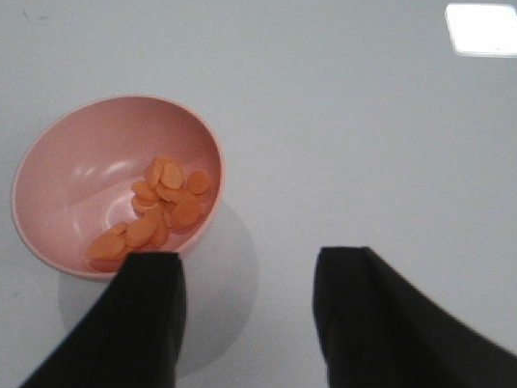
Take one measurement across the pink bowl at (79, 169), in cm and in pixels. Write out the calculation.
Actual size ≈ 13.1 cm
Edges: (13, 218), (221, 152)
Apparent size = √((221 - 13)² + (218 - 152)²) = 218 px
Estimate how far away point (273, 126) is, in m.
0.39
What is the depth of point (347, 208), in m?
0.35
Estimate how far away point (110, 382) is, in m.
0.07
